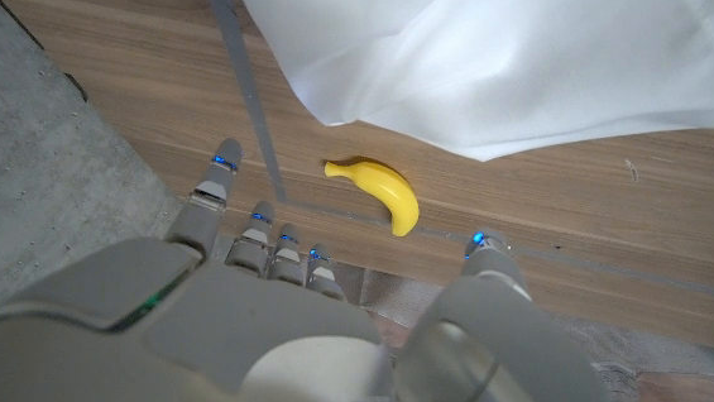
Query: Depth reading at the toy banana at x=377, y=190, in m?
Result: Around 0.326 metres
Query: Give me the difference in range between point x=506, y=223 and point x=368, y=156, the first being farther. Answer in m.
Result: Around 0.066 metres
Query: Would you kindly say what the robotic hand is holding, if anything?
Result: It isn't holding anything.
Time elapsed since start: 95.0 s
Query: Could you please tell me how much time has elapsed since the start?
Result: 95.0 s
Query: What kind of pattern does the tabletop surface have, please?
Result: A wood-grain pattern.
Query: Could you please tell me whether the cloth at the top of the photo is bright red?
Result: No, the cloth is white.
